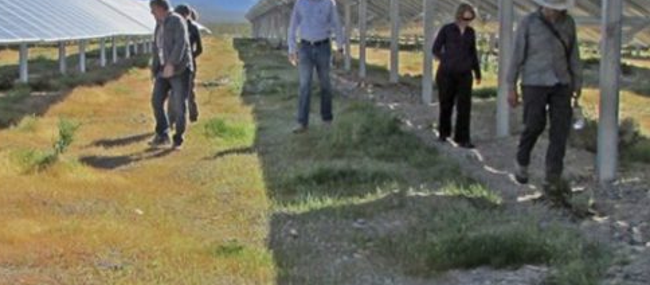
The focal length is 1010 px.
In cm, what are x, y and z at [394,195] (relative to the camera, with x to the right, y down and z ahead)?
(55, 43, 816)

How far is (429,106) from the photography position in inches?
674

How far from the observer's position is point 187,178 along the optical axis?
978 centimetres

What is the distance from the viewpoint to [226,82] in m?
25.0

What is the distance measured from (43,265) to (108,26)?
2300 cm

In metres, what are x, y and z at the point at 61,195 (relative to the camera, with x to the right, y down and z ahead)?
(-2.27, 0.46, 8.50)

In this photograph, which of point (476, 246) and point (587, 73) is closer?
point (476, 246)

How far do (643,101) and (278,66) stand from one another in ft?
50.8

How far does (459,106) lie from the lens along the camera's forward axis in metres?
11.7

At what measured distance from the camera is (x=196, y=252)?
259 inches

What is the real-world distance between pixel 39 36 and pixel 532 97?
1058 centimetres

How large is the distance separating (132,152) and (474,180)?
429 centimetres

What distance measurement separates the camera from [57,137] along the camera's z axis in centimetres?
1250

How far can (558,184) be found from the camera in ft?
26.3

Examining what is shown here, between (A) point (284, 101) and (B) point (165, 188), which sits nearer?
(B) point (165, 188)

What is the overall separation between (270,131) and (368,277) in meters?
7.85

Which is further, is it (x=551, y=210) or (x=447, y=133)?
(x=447, y=133)

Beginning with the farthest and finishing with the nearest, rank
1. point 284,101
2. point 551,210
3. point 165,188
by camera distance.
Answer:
point 284,101, point 165,188, point 551,210

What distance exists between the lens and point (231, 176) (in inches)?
386

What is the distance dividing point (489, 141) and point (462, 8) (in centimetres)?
190

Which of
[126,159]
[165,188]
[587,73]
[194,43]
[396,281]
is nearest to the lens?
[396,281]

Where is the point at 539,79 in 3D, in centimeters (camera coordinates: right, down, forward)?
(174, -51, 849)

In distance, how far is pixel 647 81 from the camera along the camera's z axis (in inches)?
1085
